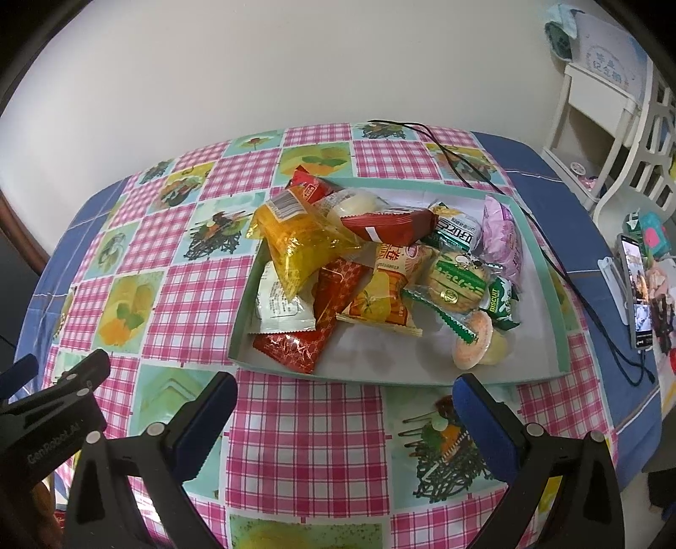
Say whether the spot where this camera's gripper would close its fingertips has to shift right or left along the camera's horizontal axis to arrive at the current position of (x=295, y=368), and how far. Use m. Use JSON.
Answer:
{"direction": "left", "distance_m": 0.038}

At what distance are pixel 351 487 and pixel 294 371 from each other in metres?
0.102

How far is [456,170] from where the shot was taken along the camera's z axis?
0.333 metres

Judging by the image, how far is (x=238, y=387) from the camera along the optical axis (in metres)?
0.200

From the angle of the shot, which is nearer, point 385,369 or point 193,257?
point 385,369

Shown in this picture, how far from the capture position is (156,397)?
0.190 meters

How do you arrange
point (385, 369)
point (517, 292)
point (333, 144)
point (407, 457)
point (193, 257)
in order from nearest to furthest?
point (407, 457), point (385, 369), point (517, 292), point (193, 257), point (333, 144)

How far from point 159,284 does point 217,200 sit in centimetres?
15.1

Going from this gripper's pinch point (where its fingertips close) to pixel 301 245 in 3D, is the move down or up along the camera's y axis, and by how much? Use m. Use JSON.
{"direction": "up", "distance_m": 0.073}

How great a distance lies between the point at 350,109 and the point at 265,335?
18.25 inches

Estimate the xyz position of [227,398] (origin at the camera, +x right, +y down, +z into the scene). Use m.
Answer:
(-0.047, 0.041, 0.092)

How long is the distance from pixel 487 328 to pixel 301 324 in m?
0.140

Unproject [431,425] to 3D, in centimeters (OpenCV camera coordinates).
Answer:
(6.7, 9.7, 17.4)

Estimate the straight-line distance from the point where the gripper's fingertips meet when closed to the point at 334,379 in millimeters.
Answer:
61

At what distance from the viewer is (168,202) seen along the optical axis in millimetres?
348

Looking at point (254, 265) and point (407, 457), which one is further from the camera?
point (254, 265)

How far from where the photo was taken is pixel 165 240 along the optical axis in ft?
0.998

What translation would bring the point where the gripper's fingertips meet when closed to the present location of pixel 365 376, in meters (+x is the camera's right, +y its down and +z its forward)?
(0.017, 0.026, 0.069)

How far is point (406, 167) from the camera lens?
0.341 m

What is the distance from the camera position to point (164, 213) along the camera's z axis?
0.336 meters

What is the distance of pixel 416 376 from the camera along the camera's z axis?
0.195 meters

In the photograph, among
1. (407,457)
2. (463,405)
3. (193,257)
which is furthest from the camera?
(193,257)

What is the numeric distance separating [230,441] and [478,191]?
37.2 cm

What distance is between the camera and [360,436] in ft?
0.569

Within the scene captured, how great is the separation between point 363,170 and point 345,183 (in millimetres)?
65

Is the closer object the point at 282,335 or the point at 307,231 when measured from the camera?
the point at 307,231

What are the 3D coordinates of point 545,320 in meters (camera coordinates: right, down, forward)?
(0.202, 0.023, 0.202)
